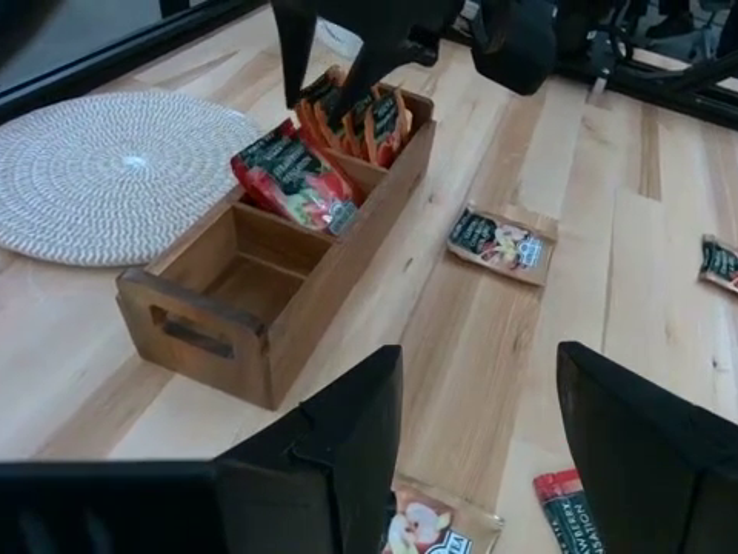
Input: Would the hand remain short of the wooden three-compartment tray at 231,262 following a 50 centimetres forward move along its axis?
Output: nope
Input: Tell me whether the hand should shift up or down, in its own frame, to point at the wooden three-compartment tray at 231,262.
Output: down
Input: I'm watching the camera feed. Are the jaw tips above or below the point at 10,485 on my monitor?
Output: above
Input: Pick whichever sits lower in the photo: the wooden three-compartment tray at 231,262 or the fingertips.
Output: the fingertips
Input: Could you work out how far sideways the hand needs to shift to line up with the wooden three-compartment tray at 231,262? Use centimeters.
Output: left 13.6 centimetres
